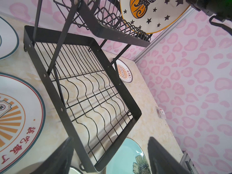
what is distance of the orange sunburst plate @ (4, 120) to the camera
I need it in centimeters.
I'd estimate 19.0 cm.
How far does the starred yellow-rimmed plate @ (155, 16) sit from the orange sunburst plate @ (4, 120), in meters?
Just about 0.462 m.
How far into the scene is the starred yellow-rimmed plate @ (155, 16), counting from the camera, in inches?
About 12.2 in from the camera.
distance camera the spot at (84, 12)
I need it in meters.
It's 0.137 m away.
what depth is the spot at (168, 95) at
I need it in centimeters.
75.5 cm, roughly.
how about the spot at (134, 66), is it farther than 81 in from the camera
No.
